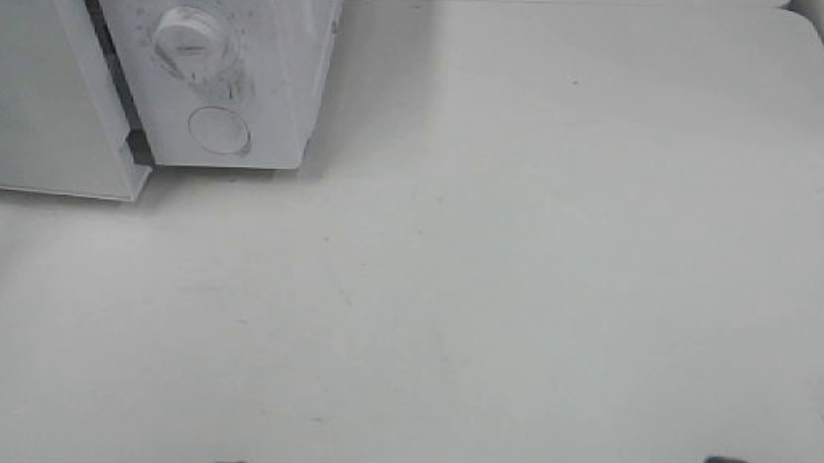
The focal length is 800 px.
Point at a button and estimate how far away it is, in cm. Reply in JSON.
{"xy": [219, 131], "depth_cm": 49.3}
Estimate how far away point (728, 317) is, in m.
0.47
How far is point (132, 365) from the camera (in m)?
0.43
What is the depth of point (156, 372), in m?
0.43
